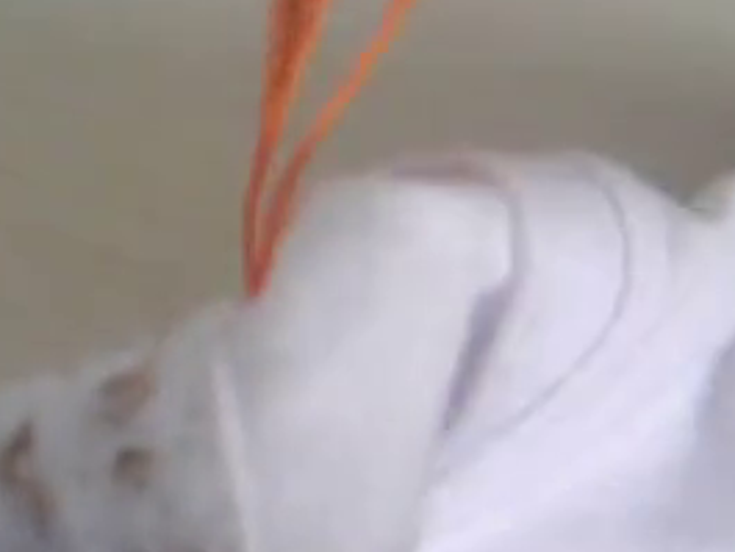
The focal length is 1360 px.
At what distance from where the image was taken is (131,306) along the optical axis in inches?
9.91

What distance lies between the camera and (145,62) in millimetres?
247

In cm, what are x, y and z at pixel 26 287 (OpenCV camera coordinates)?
(-6.4, 0.2, 25.3)

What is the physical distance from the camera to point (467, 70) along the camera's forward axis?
0.24 metres

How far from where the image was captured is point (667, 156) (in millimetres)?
240

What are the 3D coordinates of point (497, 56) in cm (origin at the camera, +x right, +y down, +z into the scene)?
(2.3, -3.8, 24.1)

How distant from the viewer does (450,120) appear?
0.24m

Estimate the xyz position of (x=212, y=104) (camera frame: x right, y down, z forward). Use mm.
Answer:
(-28, -31, 247)

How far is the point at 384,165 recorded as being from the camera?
24.4 cm

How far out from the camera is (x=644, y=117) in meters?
0.24

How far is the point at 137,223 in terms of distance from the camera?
0.821 ft

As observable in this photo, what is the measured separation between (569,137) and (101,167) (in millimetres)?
85

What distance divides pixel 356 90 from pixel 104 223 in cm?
5.3

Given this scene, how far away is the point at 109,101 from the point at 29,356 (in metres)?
0.05

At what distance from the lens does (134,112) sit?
248mm

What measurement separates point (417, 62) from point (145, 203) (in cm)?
5.6
